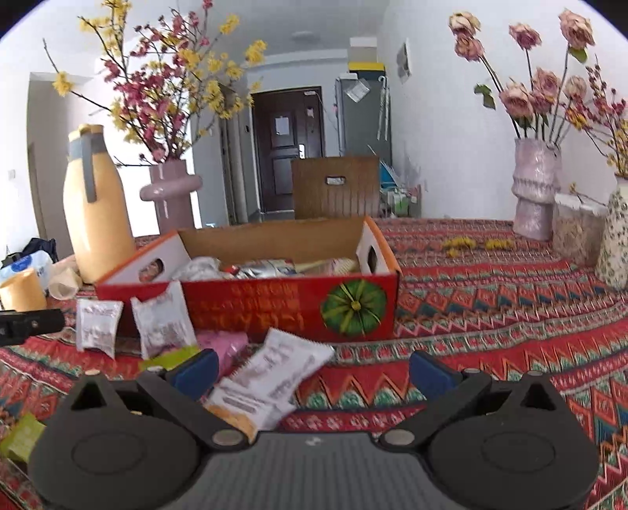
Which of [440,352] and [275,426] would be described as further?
[440,352]

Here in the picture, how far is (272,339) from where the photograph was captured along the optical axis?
251 millimetres

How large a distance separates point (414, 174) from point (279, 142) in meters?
3.025

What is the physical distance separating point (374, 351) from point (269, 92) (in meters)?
4.891

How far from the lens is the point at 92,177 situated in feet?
1.206

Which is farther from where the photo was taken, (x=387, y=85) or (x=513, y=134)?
(x=387, y=85)

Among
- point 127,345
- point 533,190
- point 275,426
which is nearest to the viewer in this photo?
point 275,426

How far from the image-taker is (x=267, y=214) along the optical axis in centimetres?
462.1

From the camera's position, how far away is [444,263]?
43.0 cm

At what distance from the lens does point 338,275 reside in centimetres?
23.9

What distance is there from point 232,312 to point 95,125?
49.1 cm

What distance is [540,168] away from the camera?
1.523ft

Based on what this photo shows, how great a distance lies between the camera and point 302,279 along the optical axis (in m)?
0.241

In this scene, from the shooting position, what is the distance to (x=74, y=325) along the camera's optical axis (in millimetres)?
311

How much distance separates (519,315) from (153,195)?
673 mm

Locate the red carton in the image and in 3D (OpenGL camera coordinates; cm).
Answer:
(275, 310), at (-3.5, -2.4, -25.5)

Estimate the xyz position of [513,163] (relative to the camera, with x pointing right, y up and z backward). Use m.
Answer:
(0.685, 0.413, -0.775)

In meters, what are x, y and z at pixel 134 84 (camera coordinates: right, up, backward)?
(-0.317, 0.349, -0.349)
